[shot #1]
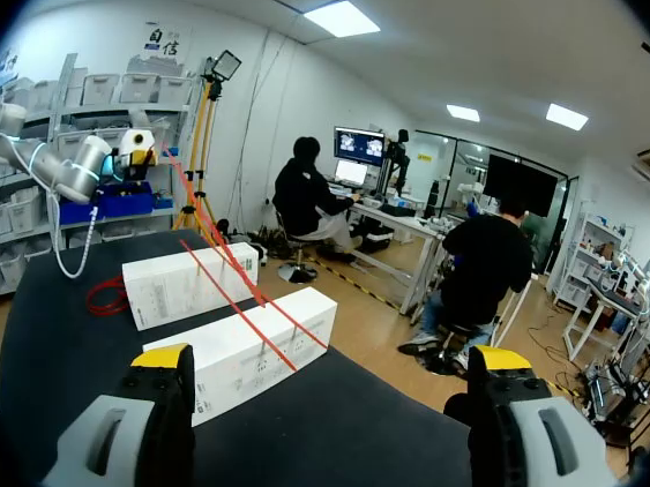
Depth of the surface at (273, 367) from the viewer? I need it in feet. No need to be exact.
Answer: 1
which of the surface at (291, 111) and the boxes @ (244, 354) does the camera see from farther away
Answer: surface at (291, 111)
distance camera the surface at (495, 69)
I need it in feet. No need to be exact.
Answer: 5
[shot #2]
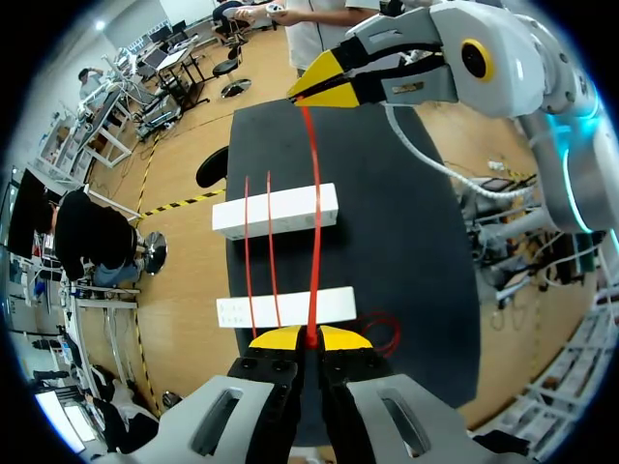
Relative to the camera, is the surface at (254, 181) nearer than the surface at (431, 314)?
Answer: No.
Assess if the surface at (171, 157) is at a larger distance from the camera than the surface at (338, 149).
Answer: Yes.
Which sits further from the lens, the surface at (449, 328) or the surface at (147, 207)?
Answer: surface at (147, 207)
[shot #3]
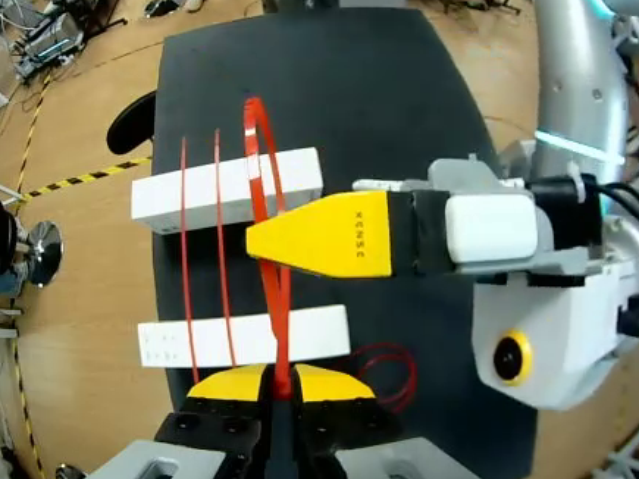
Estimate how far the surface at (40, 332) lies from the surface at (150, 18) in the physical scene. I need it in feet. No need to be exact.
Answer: 7
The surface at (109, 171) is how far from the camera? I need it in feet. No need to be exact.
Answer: 4
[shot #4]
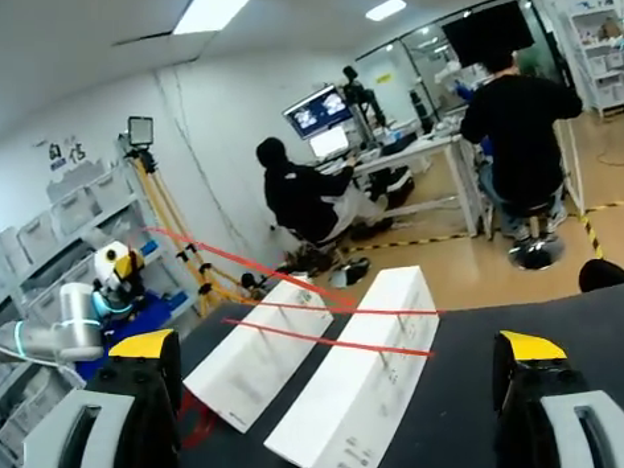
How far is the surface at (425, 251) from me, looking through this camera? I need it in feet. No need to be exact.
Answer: 6
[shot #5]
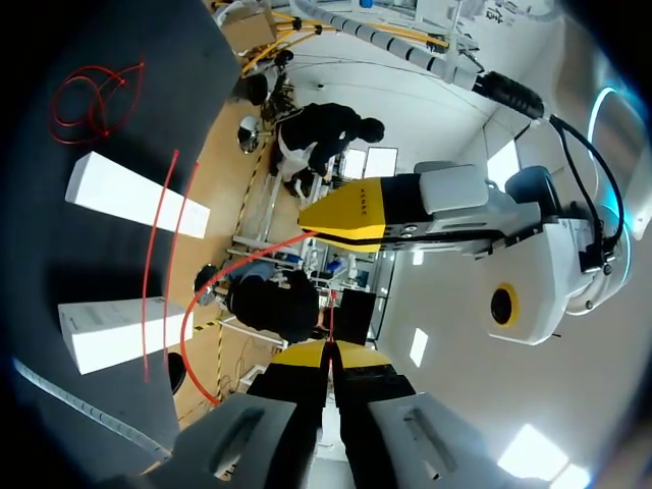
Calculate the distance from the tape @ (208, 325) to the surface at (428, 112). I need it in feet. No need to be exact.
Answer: 12
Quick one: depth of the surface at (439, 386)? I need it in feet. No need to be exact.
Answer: 7
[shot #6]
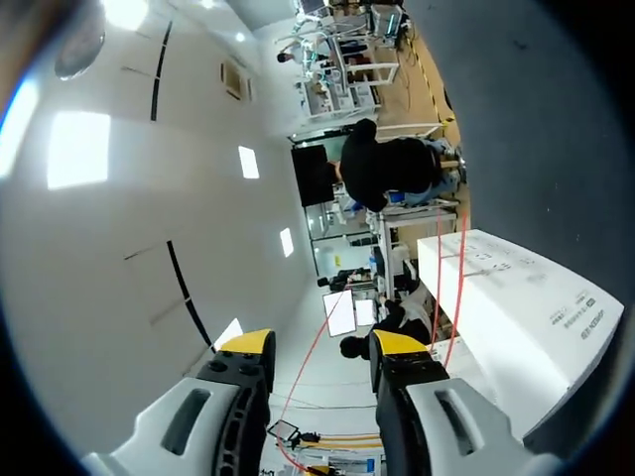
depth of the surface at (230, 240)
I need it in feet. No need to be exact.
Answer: 9
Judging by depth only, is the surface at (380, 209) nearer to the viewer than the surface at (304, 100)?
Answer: Yes.
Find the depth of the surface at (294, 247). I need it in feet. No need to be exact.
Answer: 17
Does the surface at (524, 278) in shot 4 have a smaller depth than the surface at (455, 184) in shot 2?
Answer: Yes.
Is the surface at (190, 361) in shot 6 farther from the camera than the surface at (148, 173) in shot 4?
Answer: No.
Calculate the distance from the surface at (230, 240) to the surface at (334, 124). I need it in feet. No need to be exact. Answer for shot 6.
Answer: 11
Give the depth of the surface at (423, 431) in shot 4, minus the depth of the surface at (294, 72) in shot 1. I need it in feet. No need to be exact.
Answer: -8
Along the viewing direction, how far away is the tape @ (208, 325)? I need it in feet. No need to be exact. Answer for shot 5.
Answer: 6
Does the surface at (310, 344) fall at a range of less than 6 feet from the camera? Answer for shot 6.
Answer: No.
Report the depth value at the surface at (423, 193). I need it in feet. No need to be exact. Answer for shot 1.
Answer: 18
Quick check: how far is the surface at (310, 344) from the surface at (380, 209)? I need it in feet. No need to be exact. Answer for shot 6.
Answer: 9
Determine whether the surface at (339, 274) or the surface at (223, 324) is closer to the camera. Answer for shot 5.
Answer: surface at (223, 324)
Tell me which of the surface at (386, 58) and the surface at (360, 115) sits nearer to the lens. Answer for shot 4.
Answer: surface at (360, 115)
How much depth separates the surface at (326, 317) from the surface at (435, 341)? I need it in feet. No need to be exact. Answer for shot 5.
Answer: 4
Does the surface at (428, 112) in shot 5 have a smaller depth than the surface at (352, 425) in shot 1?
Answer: No.
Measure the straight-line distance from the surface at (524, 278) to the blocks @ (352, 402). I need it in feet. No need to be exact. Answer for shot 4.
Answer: 5
